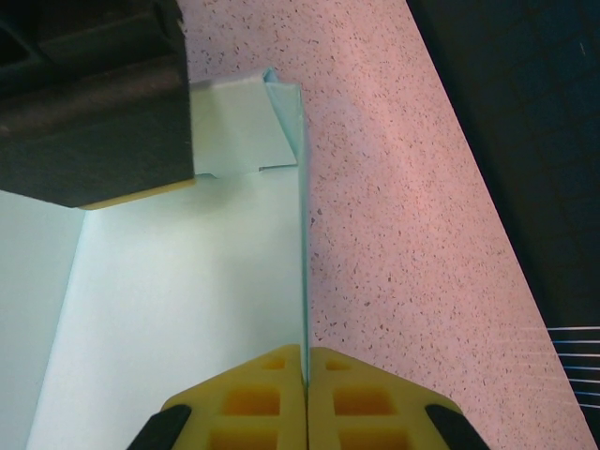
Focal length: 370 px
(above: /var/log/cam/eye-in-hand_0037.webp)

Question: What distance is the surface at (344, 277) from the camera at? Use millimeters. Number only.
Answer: 247

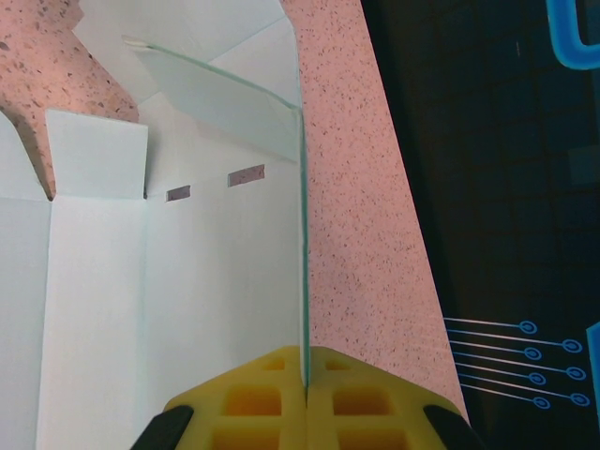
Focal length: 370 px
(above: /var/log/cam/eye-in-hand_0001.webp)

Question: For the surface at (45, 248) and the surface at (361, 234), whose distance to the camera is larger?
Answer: surface at (361, 234)

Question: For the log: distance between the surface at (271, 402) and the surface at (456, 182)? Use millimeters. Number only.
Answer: 373

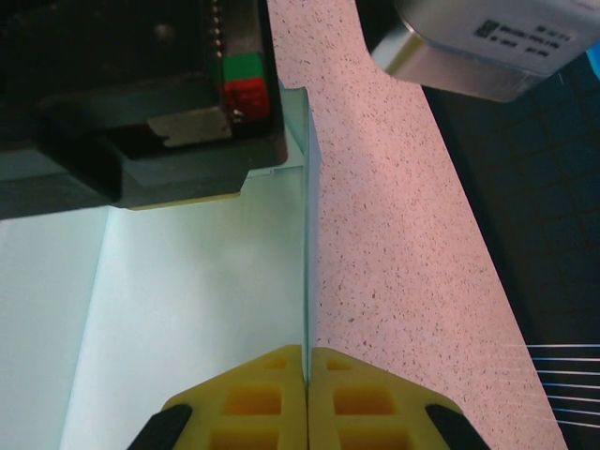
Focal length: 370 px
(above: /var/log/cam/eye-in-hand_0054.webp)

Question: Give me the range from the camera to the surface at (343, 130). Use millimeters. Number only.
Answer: 302

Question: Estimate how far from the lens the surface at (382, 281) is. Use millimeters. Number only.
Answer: 291

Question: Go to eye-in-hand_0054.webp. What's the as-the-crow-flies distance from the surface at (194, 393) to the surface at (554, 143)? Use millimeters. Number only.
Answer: 428

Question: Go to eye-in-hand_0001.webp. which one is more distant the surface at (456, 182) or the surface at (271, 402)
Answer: surface at (456, 182)

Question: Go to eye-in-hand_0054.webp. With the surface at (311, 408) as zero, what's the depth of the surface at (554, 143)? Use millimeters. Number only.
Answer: 307

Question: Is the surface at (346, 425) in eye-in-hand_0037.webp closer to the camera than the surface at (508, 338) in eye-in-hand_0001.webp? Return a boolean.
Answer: true

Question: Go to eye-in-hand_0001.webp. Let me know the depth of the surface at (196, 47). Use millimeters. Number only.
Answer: 133

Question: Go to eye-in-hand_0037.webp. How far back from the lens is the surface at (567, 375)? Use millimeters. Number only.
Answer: 457

